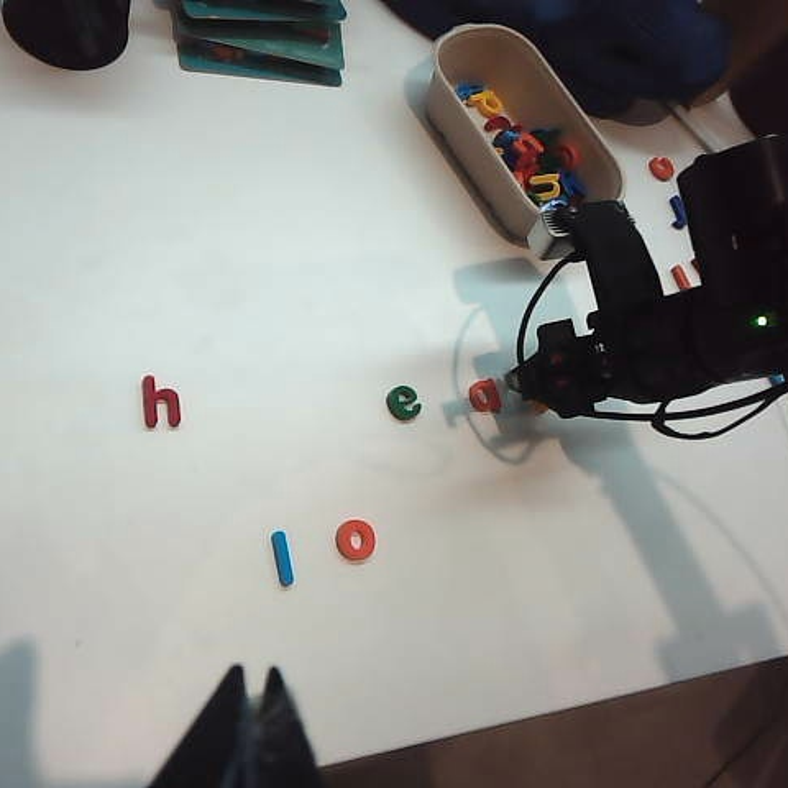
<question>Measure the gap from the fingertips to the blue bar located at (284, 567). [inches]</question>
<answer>13.7 in</answer>
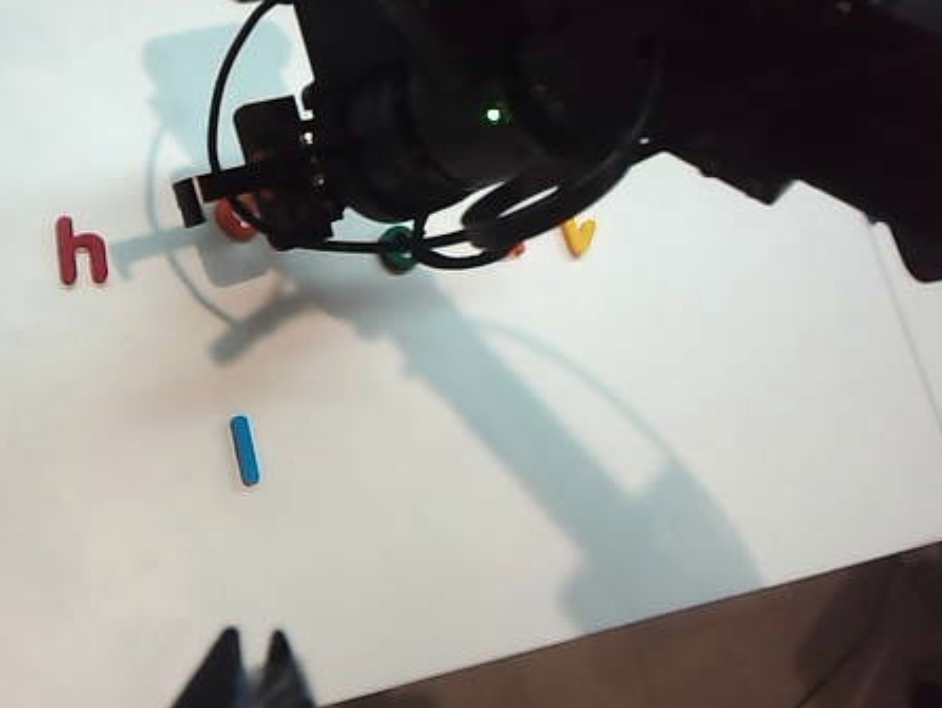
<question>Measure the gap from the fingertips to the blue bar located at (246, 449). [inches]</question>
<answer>13.6 in</answer>
